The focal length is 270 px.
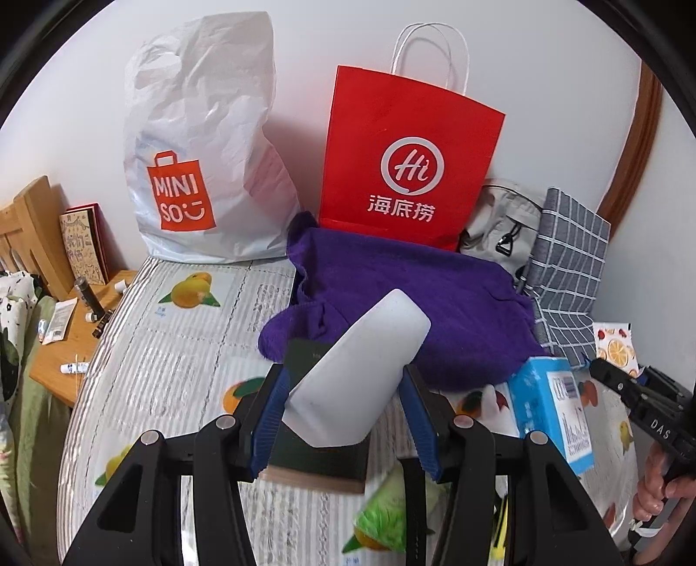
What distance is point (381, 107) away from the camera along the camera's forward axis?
0.25 meters

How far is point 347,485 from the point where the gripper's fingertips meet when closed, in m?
0.09

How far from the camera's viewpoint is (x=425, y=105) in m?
0.25

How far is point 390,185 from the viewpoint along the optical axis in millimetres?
330

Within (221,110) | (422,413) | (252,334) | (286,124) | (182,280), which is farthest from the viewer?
(286,124)

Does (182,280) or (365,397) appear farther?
(182,280)

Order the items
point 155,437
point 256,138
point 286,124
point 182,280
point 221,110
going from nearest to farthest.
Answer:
point 155,437 → point 221,110 → point 256,138 → point 182,280 → point 286,124

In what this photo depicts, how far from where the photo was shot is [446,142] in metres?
0.28

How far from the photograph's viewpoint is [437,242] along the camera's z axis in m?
0.40

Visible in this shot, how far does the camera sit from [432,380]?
26.6 cm

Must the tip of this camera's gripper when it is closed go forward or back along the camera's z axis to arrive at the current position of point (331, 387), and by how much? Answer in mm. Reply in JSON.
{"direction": "back", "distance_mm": 27}

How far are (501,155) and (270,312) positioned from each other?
1.620 feet

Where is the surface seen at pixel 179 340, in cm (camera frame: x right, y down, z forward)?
(-18.8, 4.4, 26.5)

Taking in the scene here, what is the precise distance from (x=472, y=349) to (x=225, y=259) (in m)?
0.35

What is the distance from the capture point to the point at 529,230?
0.36 metres

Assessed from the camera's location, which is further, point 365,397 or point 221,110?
point 221,110

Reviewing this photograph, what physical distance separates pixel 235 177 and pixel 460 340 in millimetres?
326

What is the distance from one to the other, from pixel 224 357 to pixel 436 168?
0.35 m

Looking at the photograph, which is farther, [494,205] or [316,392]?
[494,205]

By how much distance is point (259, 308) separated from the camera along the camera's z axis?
0.32m

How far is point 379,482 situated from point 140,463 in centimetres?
21.8

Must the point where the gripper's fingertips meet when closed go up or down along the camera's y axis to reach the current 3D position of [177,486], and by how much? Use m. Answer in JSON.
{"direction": "down", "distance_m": 0.021}

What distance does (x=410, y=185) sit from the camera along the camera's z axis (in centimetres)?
32.9

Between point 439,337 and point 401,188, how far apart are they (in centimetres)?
20.2

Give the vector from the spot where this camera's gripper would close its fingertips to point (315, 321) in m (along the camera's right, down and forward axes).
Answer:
(-0.031, -0.014, 0.167)

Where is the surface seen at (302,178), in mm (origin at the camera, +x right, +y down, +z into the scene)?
(-72, -217, 430)

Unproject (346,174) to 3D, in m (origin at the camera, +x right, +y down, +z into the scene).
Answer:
(0.004, -0.168, 0.323)
